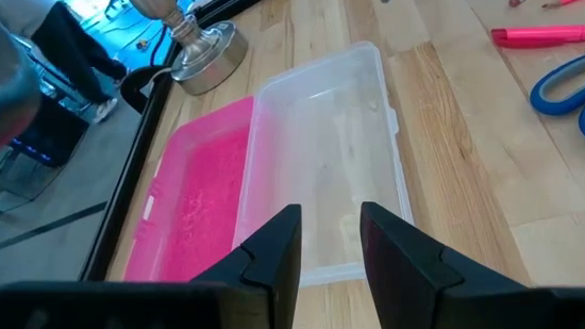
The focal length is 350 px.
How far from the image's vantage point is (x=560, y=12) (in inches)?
10.64

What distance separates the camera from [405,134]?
28.4cm

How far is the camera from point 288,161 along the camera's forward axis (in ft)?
1.088

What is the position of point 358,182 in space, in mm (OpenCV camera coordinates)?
(54, 15, 281)

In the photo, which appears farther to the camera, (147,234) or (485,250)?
(147,234)

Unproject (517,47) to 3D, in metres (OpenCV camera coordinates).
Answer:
(0.182, -0.095, 0.271)

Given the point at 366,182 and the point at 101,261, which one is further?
the point at 101,261

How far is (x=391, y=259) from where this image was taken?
79mm

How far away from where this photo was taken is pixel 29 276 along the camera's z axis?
2235mm

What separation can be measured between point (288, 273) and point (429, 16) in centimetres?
35.5

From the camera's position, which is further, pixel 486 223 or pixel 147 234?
pixel 147 234

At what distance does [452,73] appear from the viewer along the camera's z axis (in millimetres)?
294

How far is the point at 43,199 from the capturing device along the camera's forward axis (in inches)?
110.69

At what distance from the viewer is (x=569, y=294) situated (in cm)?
3.5

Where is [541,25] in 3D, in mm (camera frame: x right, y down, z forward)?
(204, -114, 272)

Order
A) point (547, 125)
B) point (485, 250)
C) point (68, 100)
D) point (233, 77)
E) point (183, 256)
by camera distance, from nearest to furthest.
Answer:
point (485, 250) → point (547, 125) → point (183, 256) → point (233, 77) → point (68, 100)

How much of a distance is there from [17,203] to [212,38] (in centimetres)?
339.3

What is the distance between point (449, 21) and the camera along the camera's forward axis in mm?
330

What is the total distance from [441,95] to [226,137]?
24.3 centimetres

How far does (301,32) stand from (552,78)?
311 millimetres

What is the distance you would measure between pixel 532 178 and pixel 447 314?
0.670ft

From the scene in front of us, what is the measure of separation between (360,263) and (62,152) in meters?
3.403

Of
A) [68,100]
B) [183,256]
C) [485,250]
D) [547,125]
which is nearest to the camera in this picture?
[485,250]
